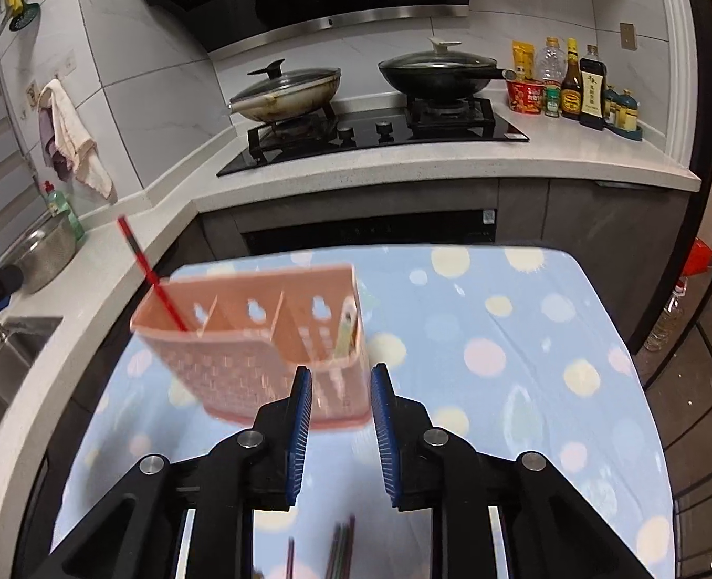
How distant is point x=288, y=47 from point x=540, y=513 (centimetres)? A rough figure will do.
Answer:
It comes to 125 centimeters.
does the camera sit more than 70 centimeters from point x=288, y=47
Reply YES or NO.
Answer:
YES.
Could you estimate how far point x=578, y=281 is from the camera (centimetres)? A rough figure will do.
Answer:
The depth is 37 centimeters.
